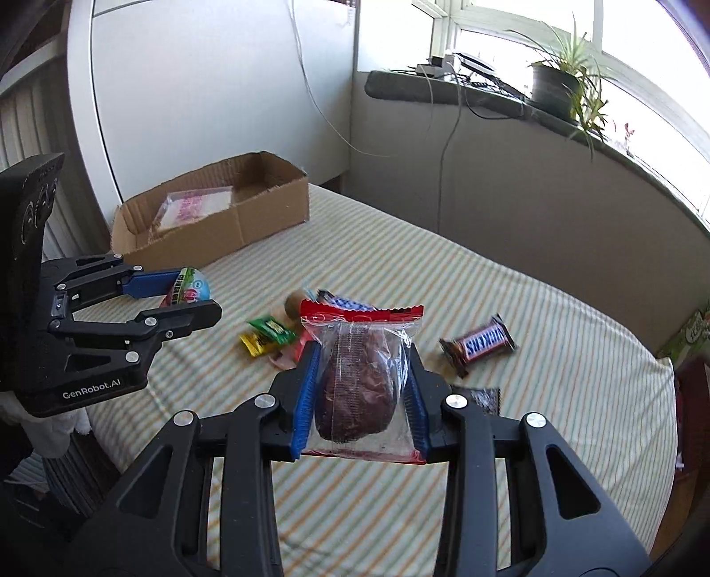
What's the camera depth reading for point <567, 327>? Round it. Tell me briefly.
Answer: 24 cm from the camera.
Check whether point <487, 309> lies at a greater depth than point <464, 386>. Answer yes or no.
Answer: Yes
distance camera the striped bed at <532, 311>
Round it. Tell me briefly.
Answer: Roughly 26 cm.
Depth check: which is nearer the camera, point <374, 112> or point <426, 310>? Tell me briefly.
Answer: That's point <426, 310>.
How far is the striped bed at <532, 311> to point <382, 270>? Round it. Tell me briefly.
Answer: Close to 18 cm.
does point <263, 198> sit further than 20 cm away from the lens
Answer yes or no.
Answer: Yes
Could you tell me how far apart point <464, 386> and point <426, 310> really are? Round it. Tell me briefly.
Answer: approx 9 cm
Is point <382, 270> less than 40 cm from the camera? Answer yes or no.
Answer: Yes
